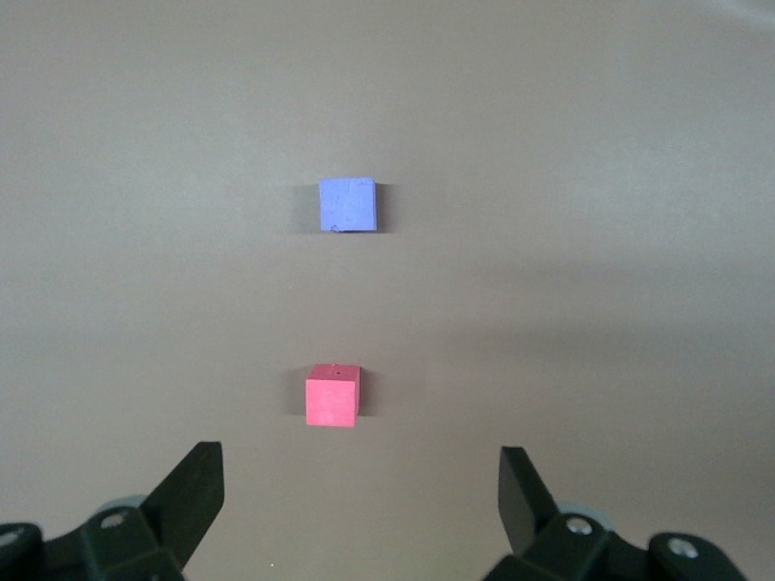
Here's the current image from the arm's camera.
How wide is the red block where the fingers would close on it (m)? Digits only.
0.066
